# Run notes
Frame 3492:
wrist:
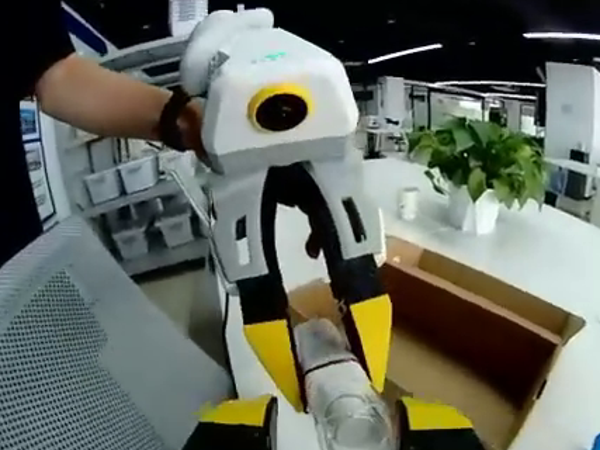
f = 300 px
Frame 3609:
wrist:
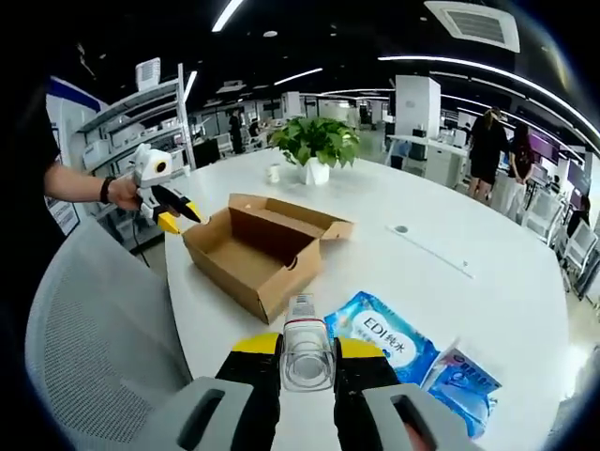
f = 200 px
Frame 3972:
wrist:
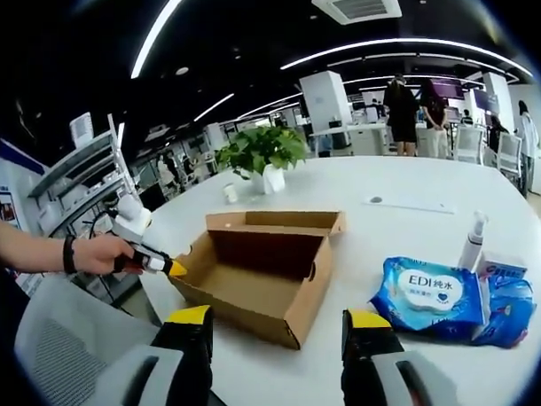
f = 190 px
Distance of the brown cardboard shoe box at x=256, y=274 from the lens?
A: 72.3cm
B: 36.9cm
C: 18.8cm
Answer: B
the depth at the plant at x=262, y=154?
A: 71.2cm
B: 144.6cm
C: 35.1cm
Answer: A
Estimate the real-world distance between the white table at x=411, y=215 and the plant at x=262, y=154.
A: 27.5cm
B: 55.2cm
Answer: B
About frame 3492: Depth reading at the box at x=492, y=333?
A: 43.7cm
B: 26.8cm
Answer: B
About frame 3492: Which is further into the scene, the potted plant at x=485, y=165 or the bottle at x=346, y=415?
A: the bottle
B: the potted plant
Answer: B
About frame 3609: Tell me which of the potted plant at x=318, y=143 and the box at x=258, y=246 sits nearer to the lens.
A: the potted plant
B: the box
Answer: B
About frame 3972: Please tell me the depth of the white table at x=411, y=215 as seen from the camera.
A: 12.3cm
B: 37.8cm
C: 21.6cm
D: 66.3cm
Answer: B
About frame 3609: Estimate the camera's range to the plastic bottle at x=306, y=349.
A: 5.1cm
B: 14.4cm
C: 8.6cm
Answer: C
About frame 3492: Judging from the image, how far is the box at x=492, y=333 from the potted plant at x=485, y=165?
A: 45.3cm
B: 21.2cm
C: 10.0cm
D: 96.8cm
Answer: A
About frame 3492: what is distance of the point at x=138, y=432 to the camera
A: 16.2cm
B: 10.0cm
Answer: A
